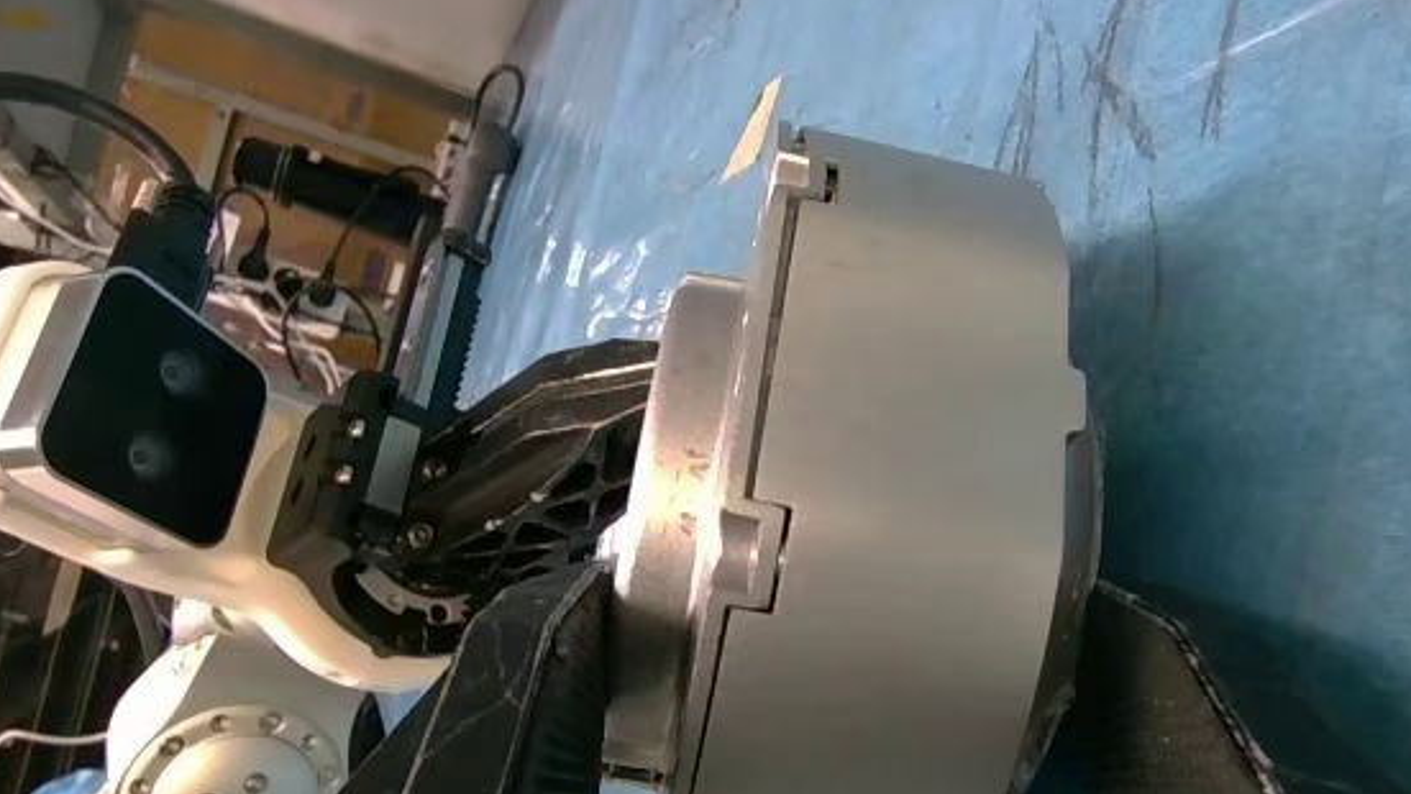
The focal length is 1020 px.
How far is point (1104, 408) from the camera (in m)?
0.118
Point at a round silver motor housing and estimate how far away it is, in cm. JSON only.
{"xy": [861, 528], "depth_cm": 8.0}
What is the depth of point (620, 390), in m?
0.147
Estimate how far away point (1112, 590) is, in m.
0.093
